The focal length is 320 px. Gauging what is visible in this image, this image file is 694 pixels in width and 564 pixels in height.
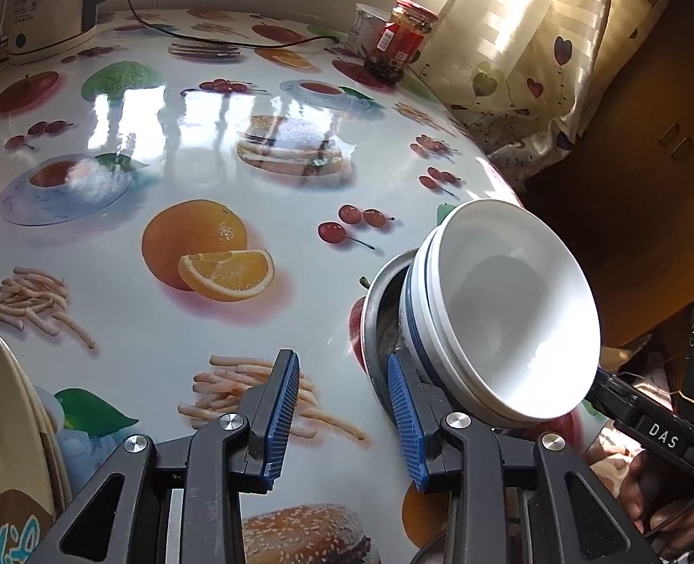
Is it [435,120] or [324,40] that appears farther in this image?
[324,40]

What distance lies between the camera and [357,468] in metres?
0.148

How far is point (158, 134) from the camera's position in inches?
7.90

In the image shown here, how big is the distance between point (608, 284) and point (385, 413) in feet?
3.273

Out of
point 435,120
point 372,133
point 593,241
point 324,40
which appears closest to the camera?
point 372,133

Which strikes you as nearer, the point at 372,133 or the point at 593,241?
the point at 372,133

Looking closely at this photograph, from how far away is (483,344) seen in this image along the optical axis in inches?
6.67

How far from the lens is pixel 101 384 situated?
4.56 inches

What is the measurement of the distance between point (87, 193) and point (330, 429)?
0.209 meters

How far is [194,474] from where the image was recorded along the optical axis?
0.186 feet

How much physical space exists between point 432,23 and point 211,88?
32.1cm

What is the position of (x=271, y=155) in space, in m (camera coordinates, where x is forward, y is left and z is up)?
(0.236, 0.059, 0.100)

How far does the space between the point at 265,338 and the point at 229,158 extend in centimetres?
13.9

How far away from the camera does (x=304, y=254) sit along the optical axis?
20.1 centimetres

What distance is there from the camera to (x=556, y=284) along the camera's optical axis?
0.158 metres

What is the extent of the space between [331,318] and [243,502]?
0.113 m

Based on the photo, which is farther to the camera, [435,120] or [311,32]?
[311,32]

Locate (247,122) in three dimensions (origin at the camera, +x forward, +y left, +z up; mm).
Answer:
(245, 85, 137)

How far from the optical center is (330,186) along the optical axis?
244mm

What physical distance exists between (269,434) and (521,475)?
0.066 meters

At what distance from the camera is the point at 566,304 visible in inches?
6.05

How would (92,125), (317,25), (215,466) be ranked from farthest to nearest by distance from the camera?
(317,25) → (92,125) → (215,466)

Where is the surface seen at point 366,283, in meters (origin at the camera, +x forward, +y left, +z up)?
(0.210, -0.012, -0.001)
